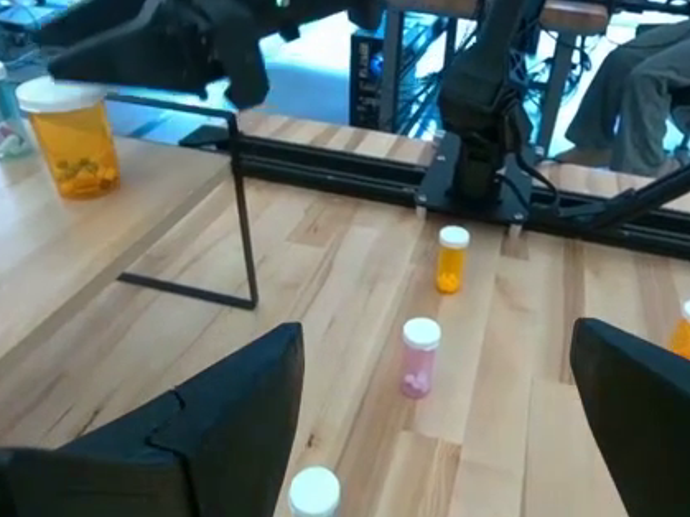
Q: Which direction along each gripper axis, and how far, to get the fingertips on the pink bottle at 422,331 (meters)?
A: right: 0.013 / down: 0.128 / forward: 0.241
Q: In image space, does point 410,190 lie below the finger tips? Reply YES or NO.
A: NO
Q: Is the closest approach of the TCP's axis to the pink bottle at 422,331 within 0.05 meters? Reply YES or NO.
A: NO
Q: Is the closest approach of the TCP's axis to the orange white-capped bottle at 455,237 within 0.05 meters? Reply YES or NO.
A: NO
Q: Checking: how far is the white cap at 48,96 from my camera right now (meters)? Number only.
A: 0.301
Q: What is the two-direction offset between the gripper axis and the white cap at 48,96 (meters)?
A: left: 0.205 / up: 0.036
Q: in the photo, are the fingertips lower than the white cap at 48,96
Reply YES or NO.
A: YES
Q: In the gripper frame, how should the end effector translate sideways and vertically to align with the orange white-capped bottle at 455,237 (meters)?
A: right: 0.048 / down: 0.097
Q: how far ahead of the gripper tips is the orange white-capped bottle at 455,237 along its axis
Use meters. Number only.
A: 0.361
